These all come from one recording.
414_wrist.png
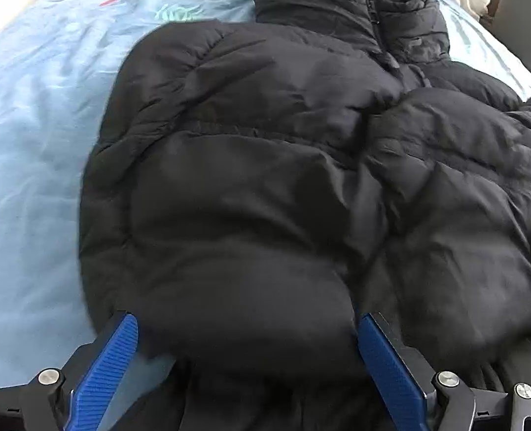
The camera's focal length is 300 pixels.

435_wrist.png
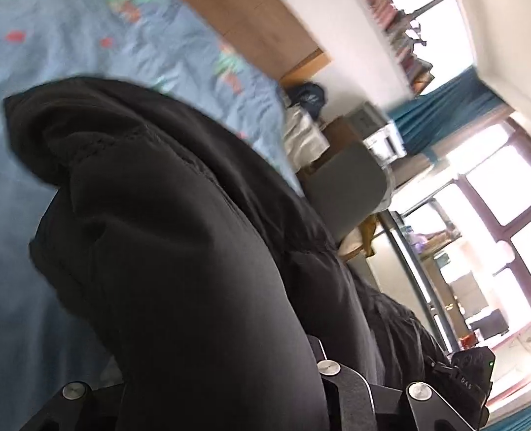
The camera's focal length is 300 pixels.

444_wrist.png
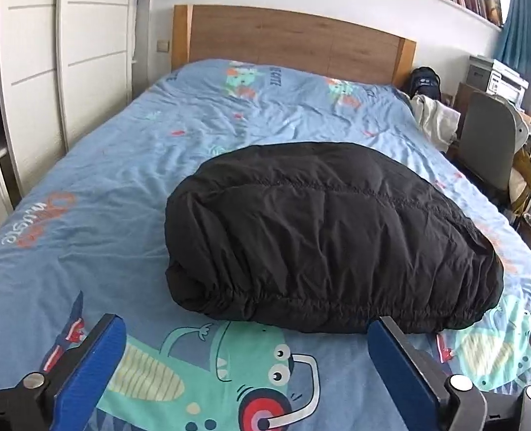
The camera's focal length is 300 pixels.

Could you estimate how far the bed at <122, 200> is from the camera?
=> 598 mm
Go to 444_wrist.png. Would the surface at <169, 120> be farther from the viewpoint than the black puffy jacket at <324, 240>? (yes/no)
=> yes
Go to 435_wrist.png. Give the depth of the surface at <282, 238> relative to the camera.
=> 156 mm
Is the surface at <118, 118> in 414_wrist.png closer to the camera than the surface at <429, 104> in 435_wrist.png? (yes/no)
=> yes
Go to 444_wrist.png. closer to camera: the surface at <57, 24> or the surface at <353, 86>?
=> the surface at <57, 24>
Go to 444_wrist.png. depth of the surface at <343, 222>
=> 381 mm
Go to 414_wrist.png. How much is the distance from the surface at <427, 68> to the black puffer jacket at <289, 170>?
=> 282 mm
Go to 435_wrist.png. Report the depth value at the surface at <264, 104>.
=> 1415 mm
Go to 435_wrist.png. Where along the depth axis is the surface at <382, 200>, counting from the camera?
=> 1450 mm
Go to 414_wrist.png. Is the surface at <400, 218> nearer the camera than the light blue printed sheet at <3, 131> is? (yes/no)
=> yes
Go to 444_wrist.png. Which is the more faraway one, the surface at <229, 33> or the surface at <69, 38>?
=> the surface at <229, 33>
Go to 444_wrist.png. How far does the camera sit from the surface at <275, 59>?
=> 1749 mm
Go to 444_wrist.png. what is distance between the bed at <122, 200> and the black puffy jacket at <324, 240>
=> 447 mm
